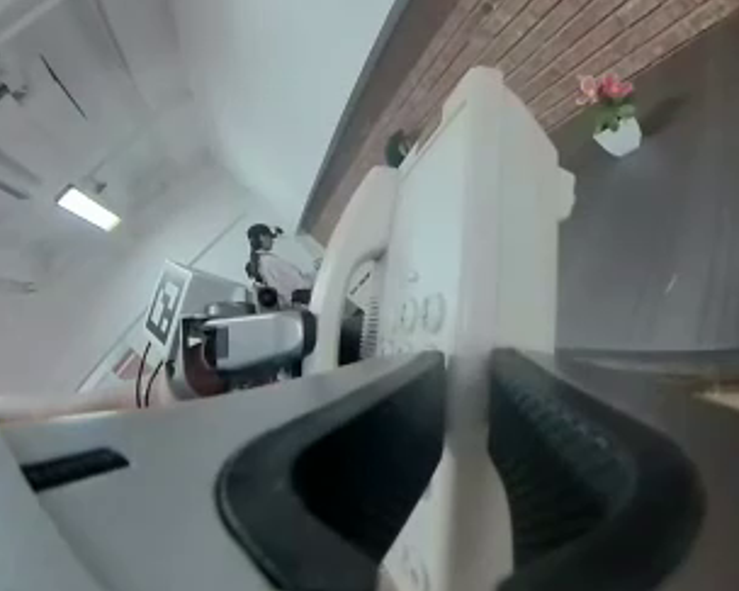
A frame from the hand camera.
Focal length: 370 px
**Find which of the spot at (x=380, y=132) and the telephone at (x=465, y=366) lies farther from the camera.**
Of the spot at (x=380, y=132) and the telephone at (x=465, y=366), the one sitting further away is the spot at (x=380, y=132).

